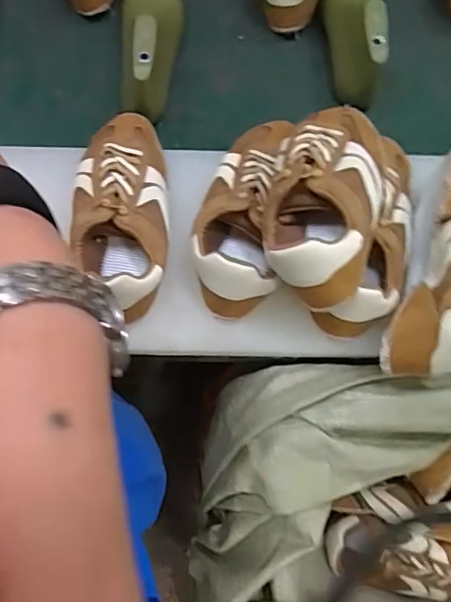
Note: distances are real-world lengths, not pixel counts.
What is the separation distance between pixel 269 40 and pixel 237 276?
16.82 inches

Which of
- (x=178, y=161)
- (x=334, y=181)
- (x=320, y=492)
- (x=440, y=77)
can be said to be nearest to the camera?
(x=334, y=181)

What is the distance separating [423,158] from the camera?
0.662m

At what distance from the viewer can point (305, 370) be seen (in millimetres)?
580

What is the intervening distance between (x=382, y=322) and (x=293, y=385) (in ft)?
0.366

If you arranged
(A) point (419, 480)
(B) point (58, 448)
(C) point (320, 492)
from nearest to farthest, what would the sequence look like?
(B) point (58, 448)
(C) point (320, 492)
(A) point (419, 480)

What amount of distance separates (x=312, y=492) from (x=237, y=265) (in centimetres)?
24.3

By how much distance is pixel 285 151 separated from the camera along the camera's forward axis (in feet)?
1.772

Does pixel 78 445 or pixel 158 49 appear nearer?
pixel 78 445

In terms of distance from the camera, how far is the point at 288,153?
1.731 ft

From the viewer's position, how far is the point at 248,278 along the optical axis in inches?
19.50

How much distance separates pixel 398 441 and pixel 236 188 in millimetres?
324

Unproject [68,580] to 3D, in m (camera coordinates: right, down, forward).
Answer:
(-0.034, 0.060, 0.106)

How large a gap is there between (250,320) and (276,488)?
0.561ft

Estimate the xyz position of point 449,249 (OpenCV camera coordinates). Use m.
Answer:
(0.201, -0.049, 0.511)

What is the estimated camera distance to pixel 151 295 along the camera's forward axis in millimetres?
504

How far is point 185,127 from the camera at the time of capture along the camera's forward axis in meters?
0.660

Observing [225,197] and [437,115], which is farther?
[437,115]

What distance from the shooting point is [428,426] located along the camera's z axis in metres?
0.567

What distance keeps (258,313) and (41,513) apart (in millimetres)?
453

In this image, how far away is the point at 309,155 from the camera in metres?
0.525

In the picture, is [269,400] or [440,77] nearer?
[269,400]

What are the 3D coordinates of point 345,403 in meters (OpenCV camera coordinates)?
(0.118, 0.105, 0.559)
